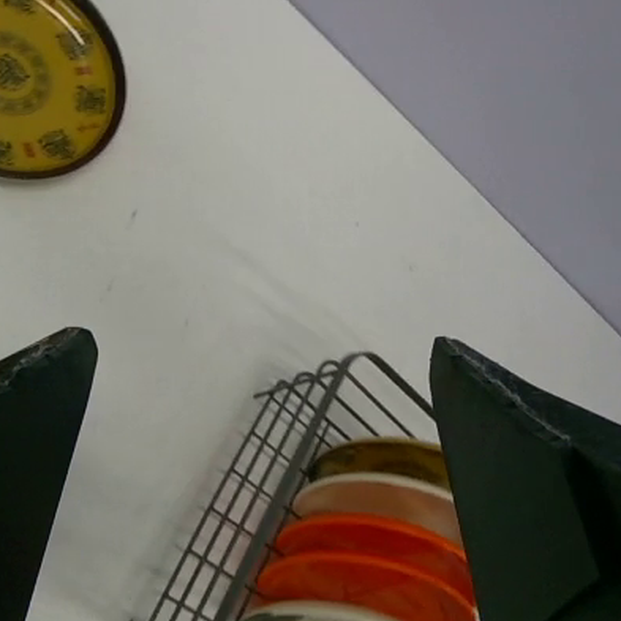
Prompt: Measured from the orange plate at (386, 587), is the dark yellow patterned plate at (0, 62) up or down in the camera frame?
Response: up

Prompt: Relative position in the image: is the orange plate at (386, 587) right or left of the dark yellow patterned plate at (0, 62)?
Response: right

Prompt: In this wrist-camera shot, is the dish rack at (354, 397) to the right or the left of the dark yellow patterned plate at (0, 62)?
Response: right

